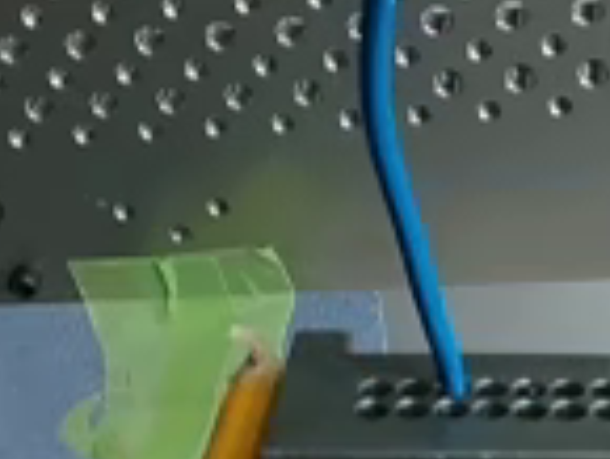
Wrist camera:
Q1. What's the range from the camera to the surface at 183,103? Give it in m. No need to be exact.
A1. 0.37 m

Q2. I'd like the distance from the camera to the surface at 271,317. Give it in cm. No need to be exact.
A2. 42 cm

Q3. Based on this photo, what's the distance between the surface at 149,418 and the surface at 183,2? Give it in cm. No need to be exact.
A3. 15 cm

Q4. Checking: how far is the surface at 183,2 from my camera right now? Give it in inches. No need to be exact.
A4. 14 in

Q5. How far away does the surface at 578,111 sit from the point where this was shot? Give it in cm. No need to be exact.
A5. 34 cm

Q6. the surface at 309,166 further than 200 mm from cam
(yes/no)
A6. Yes

